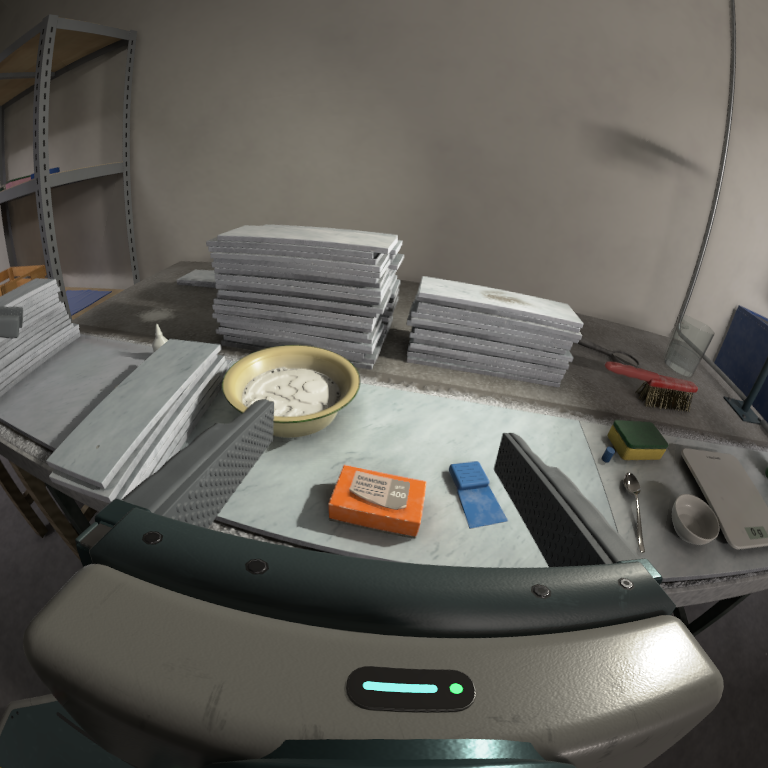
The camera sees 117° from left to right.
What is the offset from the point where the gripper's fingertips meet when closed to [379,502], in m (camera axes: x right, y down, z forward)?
(-0.006, 0.091, 0.164)

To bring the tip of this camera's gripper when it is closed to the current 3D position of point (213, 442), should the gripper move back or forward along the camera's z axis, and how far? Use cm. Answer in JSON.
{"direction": "back", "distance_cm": 7.0}

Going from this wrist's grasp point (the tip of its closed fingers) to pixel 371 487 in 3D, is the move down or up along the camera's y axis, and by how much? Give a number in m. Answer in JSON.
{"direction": "down", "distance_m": 0.080}

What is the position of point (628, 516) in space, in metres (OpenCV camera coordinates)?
(0.323, 0.175, 0.401)

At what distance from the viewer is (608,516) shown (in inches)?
15.82

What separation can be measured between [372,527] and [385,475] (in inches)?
2.38

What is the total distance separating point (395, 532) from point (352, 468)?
86 millimetres

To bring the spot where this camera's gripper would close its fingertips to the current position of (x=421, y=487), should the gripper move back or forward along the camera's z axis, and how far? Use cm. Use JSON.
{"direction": "forward", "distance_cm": 18.7}

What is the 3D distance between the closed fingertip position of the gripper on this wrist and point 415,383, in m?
0.436

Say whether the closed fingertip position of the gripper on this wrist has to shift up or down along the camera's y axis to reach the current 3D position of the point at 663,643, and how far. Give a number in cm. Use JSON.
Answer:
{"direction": "down", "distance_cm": 2.1}

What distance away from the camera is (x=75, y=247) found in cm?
122.2

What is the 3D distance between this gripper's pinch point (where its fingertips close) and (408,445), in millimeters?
293

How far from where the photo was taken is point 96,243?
120.3 cm

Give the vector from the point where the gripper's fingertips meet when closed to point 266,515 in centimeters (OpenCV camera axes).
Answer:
(-12.8, 11.2, 16.7)

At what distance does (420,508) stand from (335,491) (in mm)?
90

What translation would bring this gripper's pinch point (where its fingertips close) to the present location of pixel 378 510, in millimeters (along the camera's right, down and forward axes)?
(-7, 97, 155)

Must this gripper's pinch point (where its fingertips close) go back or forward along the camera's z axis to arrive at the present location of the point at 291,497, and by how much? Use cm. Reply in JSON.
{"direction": "forward", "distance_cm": 19.3}

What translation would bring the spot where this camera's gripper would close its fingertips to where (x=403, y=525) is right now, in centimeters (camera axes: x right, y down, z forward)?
(1.8, 11.3, 15.3)

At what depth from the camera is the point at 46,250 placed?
0.768 m

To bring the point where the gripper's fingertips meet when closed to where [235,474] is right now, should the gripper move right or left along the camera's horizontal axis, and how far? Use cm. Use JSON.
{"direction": "left", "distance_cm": 6.5}
